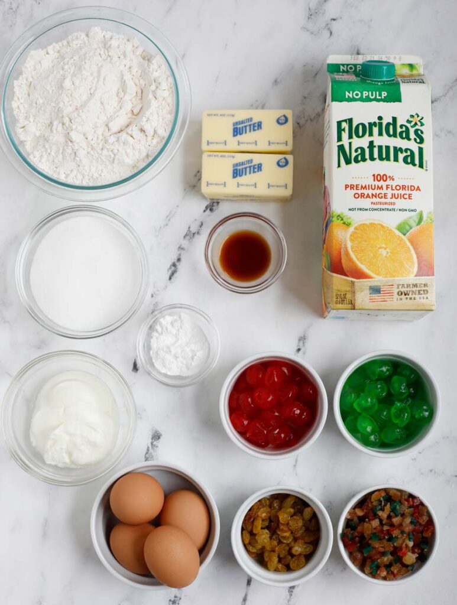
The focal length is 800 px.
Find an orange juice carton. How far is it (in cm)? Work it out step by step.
Pixel: (378, 189)
Endpoints: (376, 57), (378, 318)
Span in pixels = sqrt((378 - 376)^2 + (318 - 57)^2) = 261 px
Actual span ≈ 22.2 cm
Depth = focal length * actual span / span in pixels = 800 * 22.2 / 261 = 68.0 cm
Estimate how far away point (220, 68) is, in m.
0.756
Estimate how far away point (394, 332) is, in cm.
74.9
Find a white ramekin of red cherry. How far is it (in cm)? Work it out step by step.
Pixel: (273, 405)
Endpoints: (220, 406), (326, 403)
Span in pixels = sqrt((326 - 220)^2 + (406 - 403)^2) = 106 px
Actual span ≈ 9.5 cm
Depth = focal length * actual span / span in pixels = 800 * 9.5 / 106 = 71.7 cm
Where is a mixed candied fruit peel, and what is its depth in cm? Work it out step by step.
Pixel: (388, 533)
Endpoints: (359, 568), (418, 498)
Span in pixels = sqrt((418 - 359)^2 + (568 - 498)^2) = 92 px
Actual span ≈ 8.0 cm
Depth = focal length * actual span / span in pixels = 800 * 8.0 / 92 = 69.6 cm
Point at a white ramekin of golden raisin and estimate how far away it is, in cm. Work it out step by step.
Pixel: (270, 546)
Endpoints: (245, 570), (321, 503)
Span in pixels = sqrt((321 - 245)^2 + (570 - 503)^2) = 101 px
Actual span ≈ 9.0 cm
Depth = focal length * actual span / span in pixels = 800 * 9.0 / 101 = 71.3 cm
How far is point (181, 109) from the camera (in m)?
0.734
